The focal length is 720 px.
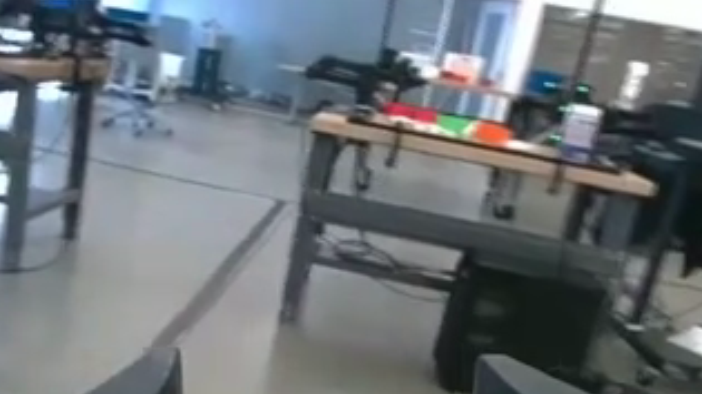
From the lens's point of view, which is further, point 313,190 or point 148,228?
point 148,228

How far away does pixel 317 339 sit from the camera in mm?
2750

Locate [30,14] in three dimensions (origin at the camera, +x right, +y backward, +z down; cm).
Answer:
(-133.0, -291.0, -75.7)

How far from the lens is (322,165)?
2.745 metres

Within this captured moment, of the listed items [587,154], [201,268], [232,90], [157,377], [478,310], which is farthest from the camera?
[232,90]

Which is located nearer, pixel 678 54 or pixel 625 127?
pixel 625 127

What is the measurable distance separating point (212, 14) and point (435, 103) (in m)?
2.392

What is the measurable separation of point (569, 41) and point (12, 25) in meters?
3.018

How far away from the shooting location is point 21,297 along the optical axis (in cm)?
252.7

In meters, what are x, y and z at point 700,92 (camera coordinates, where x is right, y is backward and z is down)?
(1.256, -2.822, -0.372)

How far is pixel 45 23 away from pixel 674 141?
251.8 centimetres

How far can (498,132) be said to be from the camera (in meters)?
3.053

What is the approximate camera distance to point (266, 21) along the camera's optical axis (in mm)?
5141

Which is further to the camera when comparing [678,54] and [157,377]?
[678,54]

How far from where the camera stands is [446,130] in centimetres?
287.4

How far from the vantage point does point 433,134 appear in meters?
2.694

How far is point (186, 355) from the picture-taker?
238.6 cm

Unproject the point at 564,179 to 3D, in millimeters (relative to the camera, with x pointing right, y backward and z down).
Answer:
(730, -2624, -55)

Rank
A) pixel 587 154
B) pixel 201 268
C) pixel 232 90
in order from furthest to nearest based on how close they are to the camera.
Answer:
pixel 232 90 > pixel 201 268 > pixel 587 154

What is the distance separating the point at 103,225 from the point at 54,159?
0.414 m

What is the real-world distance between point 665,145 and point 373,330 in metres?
1.298

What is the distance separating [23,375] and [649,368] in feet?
8.016

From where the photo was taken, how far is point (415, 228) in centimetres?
262.0
